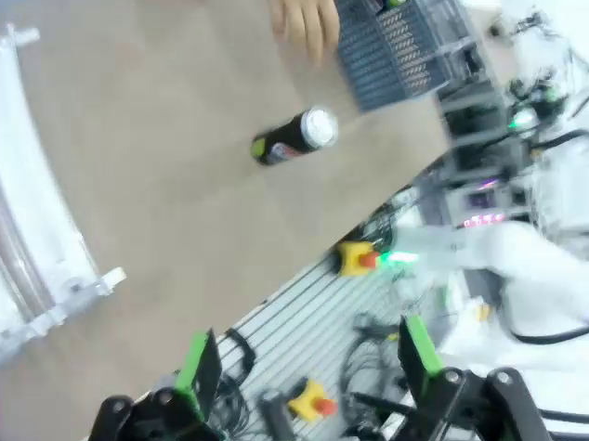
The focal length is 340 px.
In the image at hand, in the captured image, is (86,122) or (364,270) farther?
(364,270)

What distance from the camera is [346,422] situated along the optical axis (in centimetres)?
80.7

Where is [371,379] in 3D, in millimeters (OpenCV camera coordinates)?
(219, 453, 875)

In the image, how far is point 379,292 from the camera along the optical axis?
35.61 inches

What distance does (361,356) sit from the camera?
85.6cm

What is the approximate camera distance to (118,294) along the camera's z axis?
15.31 inches

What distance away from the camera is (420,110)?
0.837m

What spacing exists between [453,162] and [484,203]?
0.443 metres

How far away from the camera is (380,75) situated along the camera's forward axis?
1.952 feet

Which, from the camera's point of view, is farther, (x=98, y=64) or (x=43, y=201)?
(x=98, y=64)

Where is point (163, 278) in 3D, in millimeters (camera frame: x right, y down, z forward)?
(-178, 77, 429)

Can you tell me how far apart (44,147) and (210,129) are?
9.49 inches

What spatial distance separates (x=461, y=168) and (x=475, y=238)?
2177 millimetres

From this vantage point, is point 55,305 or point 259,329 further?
point 259,329

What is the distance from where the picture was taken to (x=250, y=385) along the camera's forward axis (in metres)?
0.643

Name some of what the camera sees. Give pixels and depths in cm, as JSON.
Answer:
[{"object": "black can", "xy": [294, 139], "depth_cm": 44.7}]

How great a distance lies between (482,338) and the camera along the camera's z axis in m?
1.057

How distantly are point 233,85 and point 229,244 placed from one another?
0.250 m
